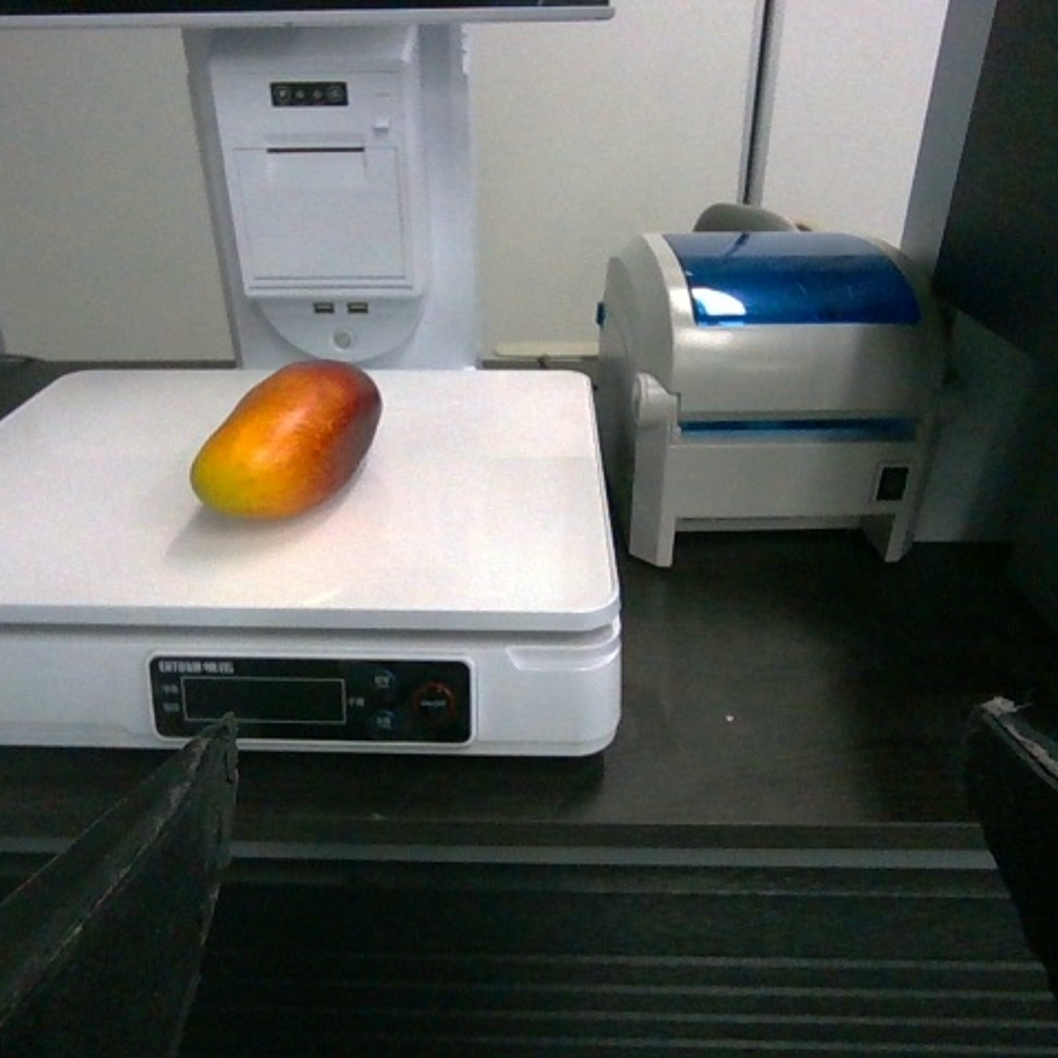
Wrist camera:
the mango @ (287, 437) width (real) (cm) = 6.0
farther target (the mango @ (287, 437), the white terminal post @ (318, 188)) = white terminal post
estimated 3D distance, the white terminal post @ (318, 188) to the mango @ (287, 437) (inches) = 10.2
